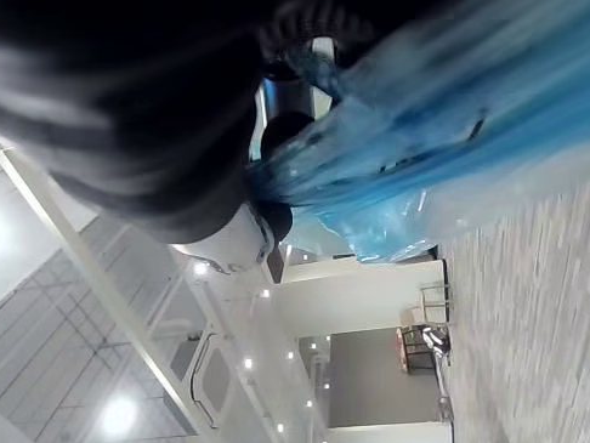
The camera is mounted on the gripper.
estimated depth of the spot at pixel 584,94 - 7.0 cm
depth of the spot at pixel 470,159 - 8.5 cm
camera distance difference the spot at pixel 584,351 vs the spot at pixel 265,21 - 146.1 cm
